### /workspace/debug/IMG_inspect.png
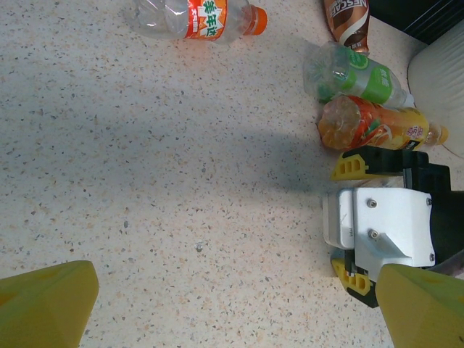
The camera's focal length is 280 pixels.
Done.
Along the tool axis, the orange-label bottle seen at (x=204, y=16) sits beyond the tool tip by 24.1 centimeters.
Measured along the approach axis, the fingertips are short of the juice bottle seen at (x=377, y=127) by 23.3 centimeters.
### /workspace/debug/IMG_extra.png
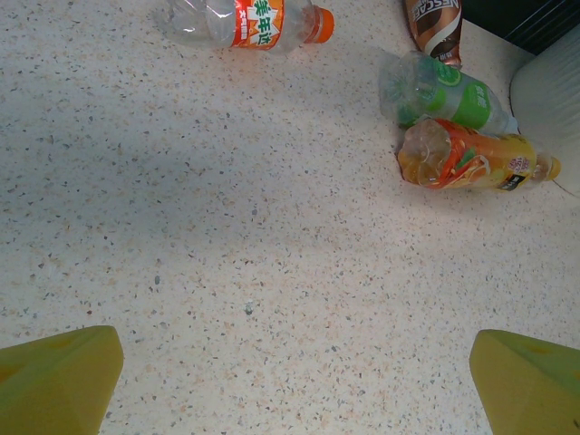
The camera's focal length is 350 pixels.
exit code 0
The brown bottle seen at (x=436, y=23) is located 42.2 centimeters from the end effector's fingertips.
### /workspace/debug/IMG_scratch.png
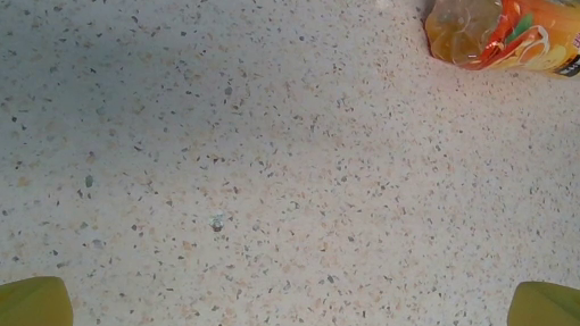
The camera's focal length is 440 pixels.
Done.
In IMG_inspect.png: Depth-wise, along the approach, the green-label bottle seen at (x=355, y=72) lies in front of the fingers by 28.3 centimeters.
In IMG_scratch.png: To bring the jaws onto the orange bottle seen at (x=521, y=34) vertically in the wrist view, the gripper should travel 0.5 centimeters up.
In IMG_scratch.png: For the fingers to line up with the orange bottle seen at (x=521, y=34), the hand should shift 14.8 centimeters right.
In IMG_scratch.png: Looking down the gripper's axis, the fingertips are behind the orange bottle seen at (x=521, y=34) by 21.6 centimeters.
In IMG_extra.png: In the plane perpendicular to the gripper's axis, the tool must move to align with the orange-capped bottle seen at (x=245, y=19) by 4.0 centimeters left and 8.6 centimeters up.
